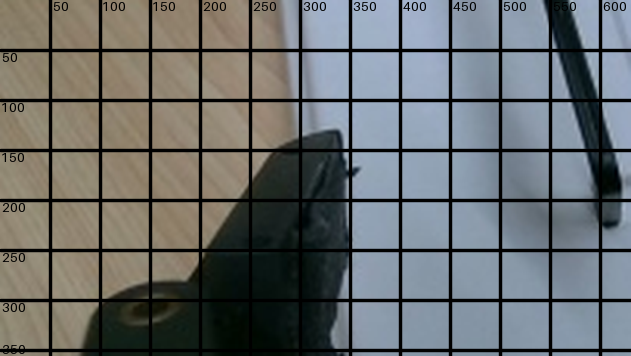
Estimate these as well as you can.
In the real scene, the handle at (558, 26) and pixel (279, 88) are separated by 0.097 meters, point to point.
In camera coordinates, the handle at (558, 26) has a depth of 0.187 meters.
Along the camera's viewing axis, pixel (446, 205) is 0.197 meters out.
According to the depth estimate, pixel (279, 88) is 0.237 meters from the camera.
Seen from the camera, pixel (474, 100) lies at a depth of 0.210 meters.
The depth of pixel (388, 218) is 0.194 meters.
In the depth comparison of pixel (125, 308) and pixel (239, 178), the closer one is pixel (125, 308).
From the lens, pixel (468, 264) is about 0.190 meters away.
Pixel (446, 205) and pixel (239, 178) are 0.069 meters apart.
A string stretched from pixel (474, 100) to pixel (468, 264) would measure 0.054 meters.
